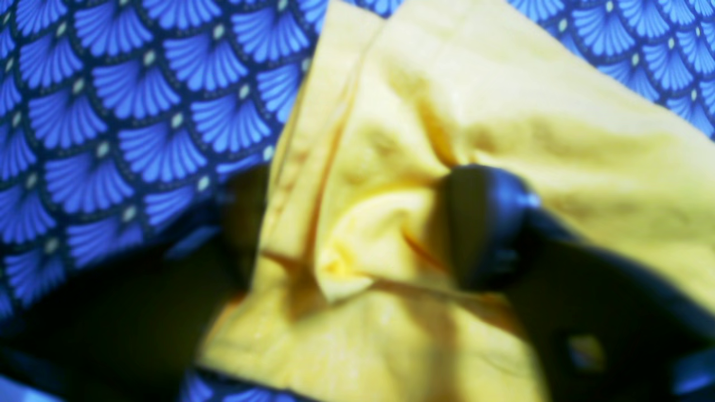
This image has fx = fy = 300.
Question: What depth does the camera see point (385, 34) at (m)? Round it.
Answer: 0.13

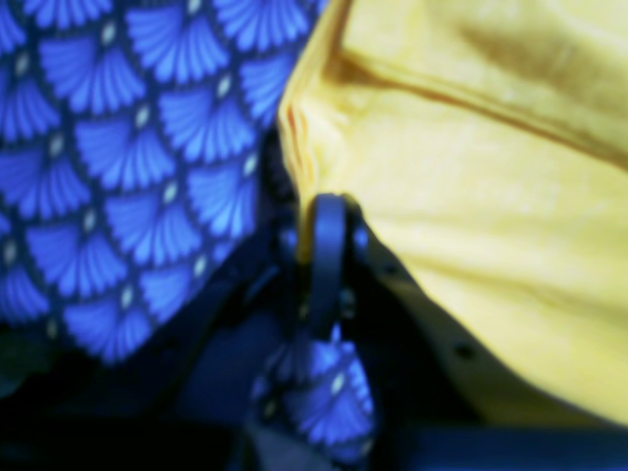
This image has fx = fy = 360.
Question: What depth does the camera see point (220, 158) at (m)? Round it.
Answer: 0.12

